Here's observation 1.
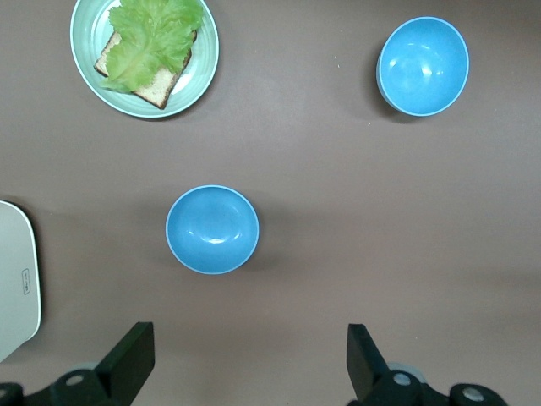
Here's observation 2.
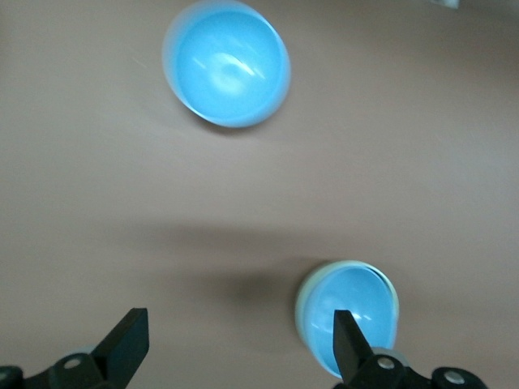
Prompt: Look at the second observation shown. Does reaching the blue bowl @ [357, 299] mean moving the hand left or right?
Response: My answer: right.

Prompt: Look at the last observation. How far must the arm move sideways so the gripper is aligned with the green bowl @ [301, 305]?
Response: Best guess: 2.3 inches to the right.

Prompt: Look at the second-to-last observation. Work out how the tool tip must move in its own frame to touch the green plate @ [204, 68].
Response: To get to the green plate @ [204, 68]: 3.6 inches to the left, 9.3 inches up and 13.2 inches forward.

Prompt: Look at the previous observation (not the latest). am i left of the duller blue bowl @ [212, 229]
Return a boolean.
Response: false

